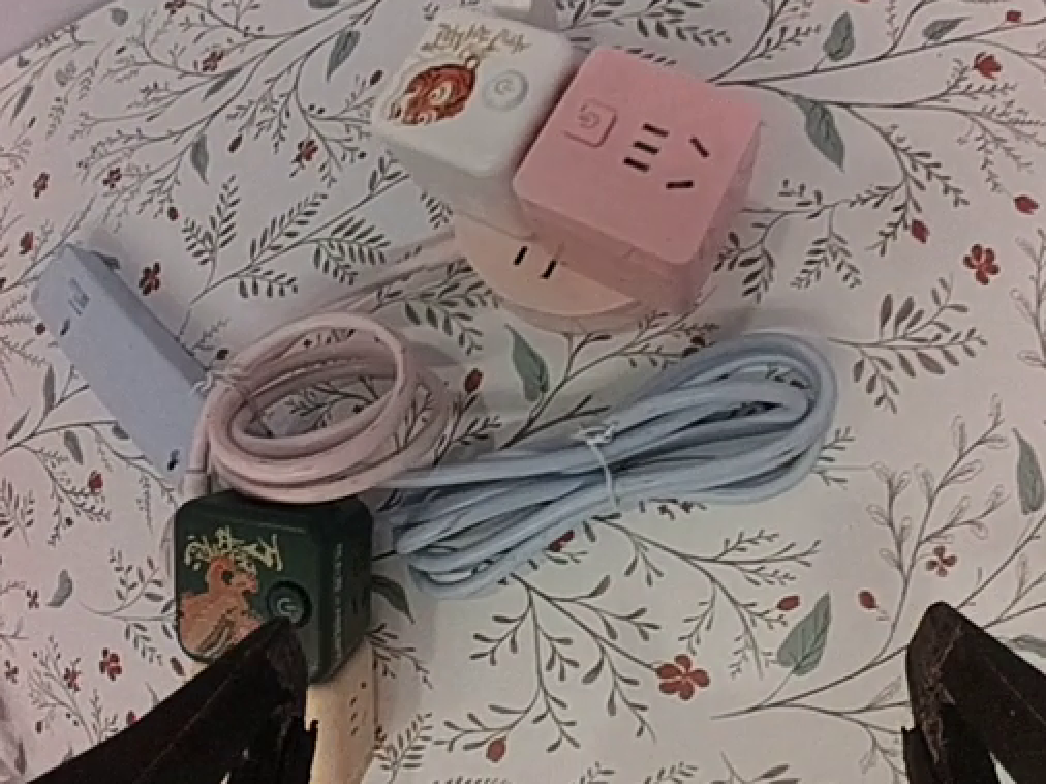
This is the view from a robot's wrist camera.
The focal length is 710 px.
1. If the photo were rotated 180 degrees, which side of the dark green socket cube at pixel (257, 561) would the pale pink plug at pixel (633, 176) be on, left or right?
left
2. Would a gripper moving from the pale pink plug to the light blue power strip need to go leftward in the frame?
yes
3. If the gripper ignored the item closer to the image's top edge, which of the light blue power strip or the dark green socket cube at pixel (257, 561) would it pick?
the dark green socket cube
4. Suppose a robot drags the light blue power strip a little to the left. Relative to the image, is that away from the centre or toward the centre?
away from the centre
5. If the robot must leave behind whichever item appears nearer the bottom of the photo, which of the dark green socket cube at pixel (257, 561) or the light blue power strip does it take?
the light blue power strip
